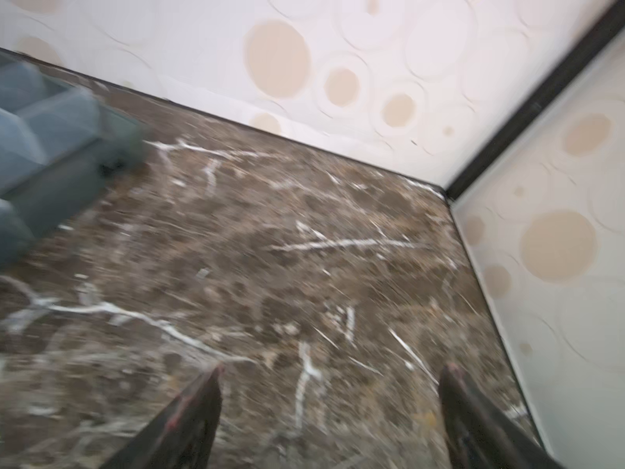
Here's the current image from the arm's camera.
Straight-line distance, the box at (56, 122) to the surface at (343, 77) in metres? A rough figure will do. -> It's about 0.38 meters.
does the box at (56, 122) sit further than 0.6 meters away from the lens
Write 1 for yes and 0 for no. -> 0
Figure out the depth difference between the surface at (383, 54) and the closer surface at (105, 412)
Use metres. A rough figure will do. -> My estimate is 0.20 meters.
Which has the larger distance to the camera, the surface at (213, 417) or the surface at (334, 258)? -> My answer is the surface at (334, 258).
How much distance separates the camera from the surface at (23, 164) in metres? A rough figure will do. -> About 0.28 meters.
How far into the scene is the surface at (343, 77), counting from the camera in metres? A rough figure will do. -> That's 0.44 meters.
